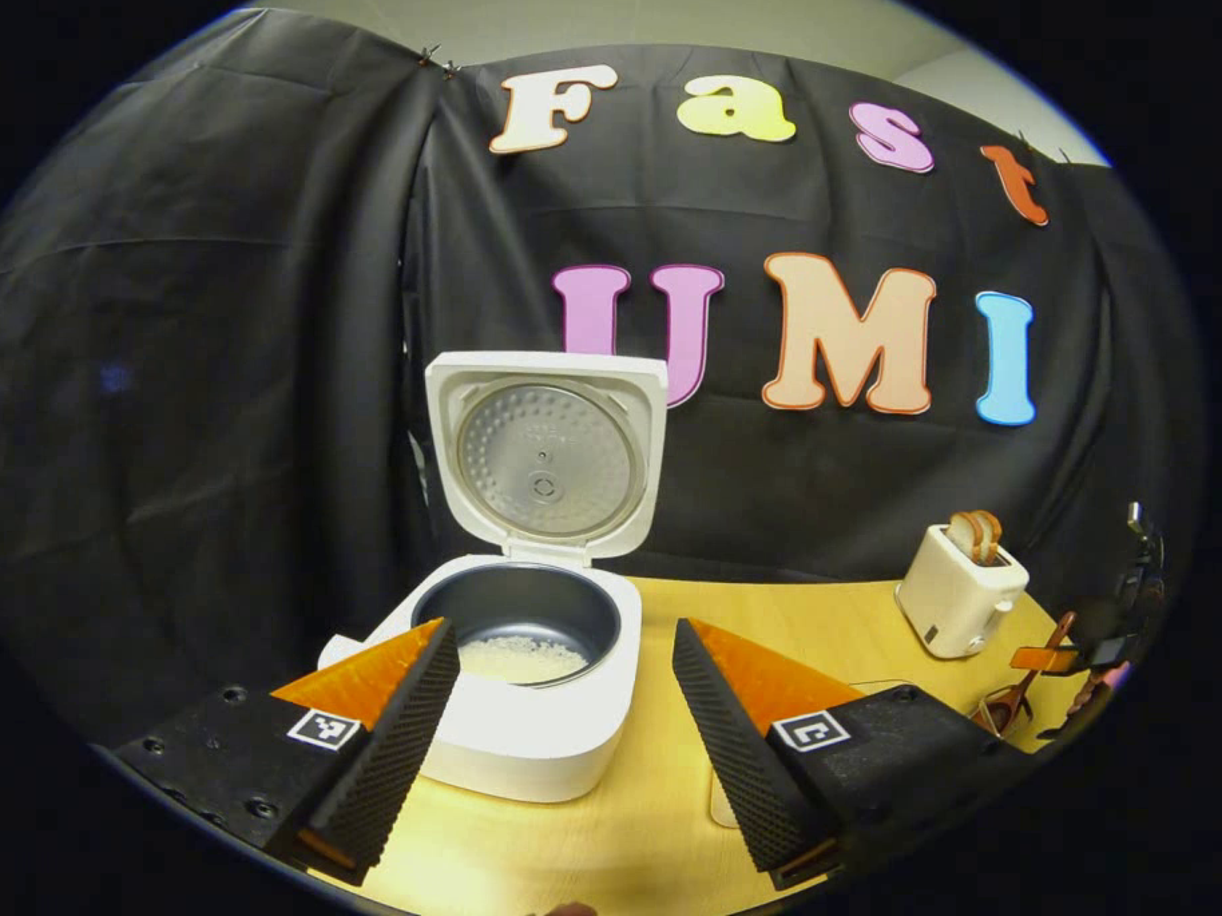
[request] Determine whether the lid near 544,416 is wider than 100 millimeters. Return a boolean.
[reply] true
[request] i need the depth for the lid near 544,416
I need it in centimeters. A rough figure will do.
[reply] I'd say 38 centimeters.
